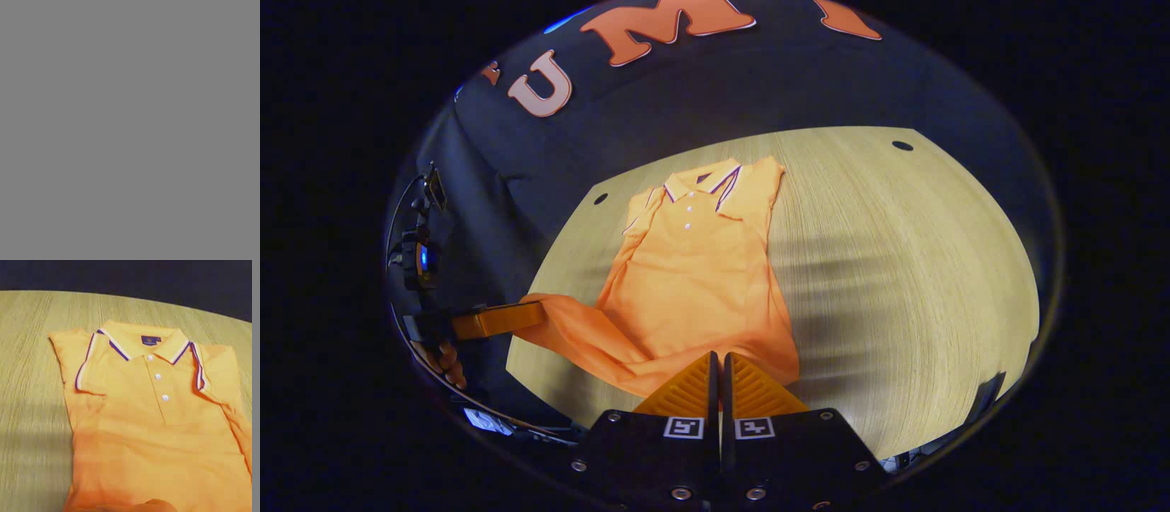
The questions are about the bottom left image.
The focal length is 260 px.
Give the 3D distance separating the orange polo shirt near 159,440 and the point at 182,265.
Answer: 47.3 centimetres.
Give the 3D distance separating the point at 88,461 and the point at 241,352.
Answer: 46.0 centimetres.
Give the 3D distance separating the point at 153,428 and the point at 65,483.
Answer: 14.0 centimetres.
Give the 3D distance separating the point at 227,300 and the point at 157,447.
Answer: 53.6 centimetres.
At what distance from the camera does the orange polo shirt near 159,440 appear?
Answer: 31.4 centimetres.
